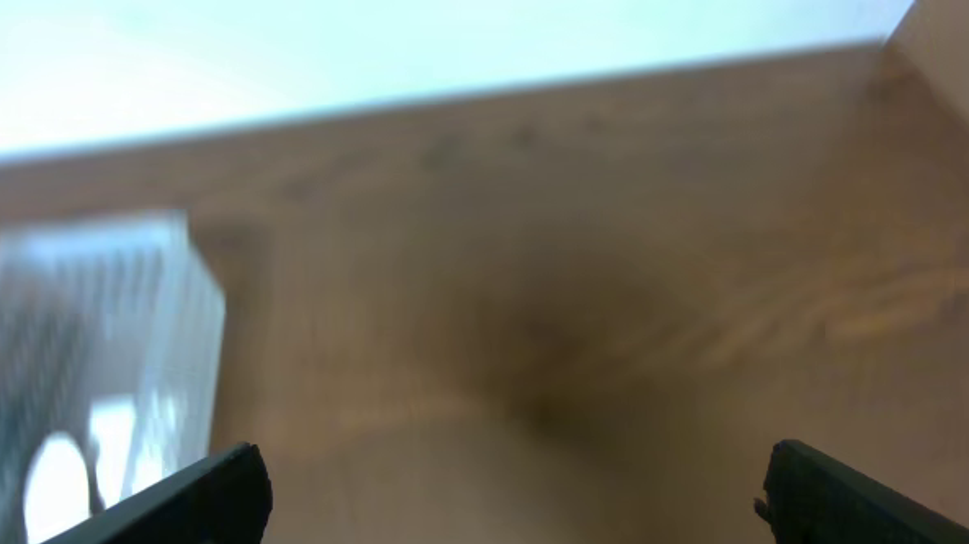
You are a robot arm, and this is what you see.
[request] What about the white basket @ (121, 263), within 0.56 metres of the jaw tips? (yes/no)
[reply] Yes
